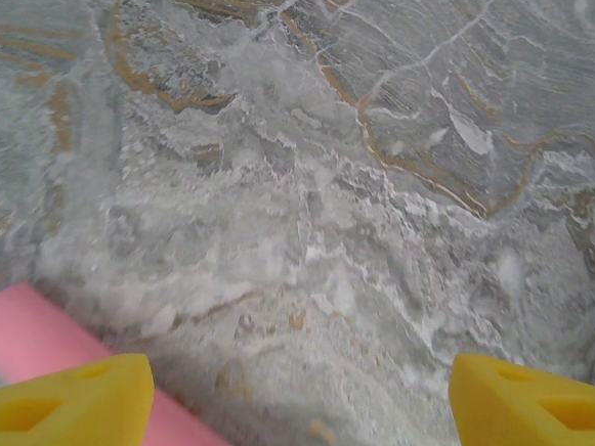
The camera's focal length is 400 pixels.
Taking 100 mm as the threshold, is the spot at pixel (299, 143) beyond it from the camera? yes
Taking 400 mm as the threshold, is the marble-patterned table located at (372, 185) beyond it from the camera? no
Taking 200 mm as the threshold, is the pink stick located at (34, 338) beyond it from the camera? no
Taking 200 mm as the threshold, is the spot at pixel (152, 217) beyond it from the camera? no
